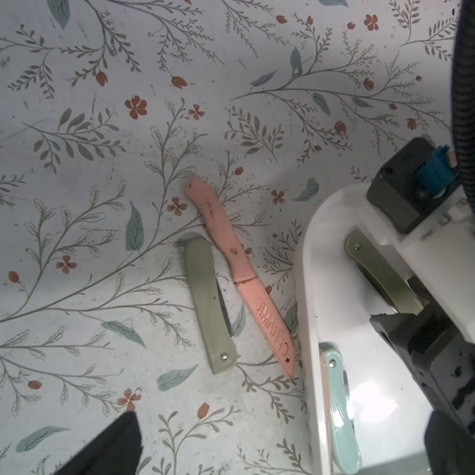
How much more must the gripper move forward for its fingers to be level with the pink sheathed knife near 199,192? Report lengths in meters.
~0.164 meters.
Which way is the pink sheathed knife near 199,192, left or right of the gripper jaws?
Left.
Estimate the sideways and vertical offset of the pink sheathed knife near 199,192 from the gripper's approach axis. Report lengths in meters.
Left: 0.064 meters / up: 0.029 meters.
